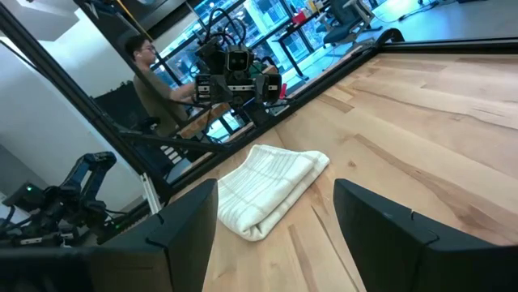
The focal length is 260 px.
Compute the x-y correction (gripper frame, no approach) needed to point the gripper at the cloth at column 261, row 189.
Left 0.6 cm, down 16.6 cm.
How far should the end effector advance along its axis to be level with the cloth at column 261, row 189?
28.7 cm.
